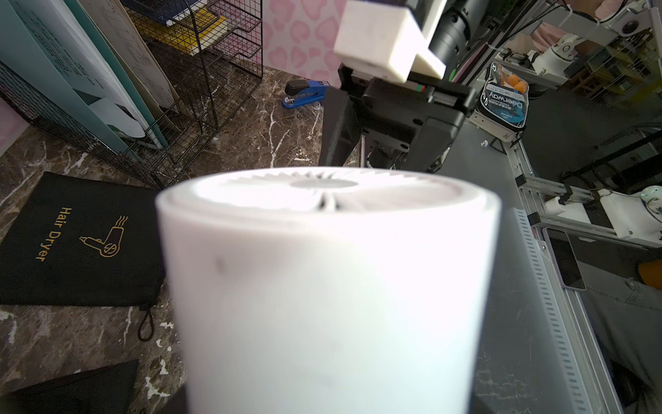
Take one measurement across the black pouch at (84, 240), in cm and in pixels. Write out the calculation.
Actual size ≈ 20.9 cm
Endpoints: (76, 305), (93, 181)
Size in pixels = √((93 - 76)² + (305 - 181)²) = 125 px
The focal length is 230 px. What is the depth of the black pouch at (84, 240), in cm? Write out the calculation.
Depth = focal length · actual size / size in pixels = 230 · 20.9 / 125 = 38.5 cm
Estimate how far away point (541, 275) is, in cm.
58.4
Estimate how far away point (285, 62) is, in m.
0.76
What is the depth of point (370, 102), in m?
0.18
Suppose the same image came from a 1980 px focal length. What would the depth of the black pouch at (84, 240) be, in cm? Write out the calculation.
Depth = focal length · actual size / size in pixels = 1980 · 20.9 / 125 = 331.1 cm
